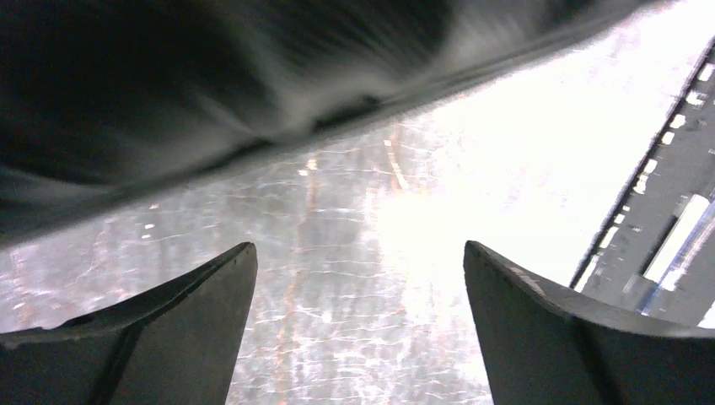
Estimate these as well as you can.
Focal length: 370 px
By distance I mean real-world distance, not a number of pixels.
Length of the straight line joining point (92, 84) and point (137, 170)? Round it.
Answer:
about 0.05 meters
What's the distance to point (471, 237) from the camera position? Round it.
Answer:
about 0.25 meters
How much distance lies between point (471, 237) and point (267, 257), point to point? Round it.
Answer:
about 0.14 meters
